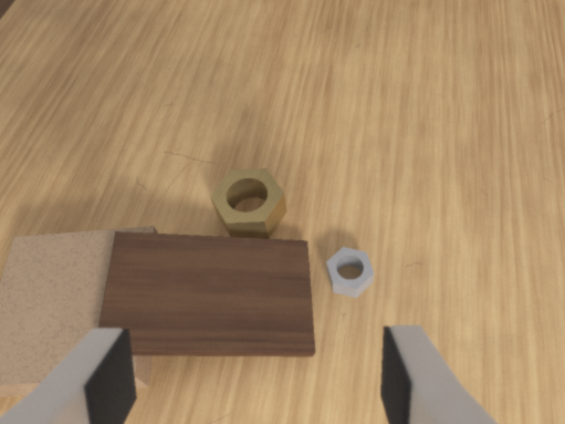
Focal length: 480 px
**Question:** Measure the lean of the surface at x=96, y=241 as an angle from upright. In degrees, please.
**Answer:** 90 deg

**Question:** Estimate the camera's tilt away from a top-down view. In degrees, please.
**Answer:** 34 deg

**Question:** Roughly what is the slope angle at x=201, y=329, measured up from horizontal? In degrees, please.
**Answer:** 14 deg

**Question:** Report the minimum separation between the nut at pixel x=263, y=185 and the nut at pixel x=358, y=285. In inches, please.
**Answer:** 1.3 in

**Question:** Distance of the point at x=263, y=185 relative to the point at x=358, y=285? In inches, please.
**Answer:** 2.7 in

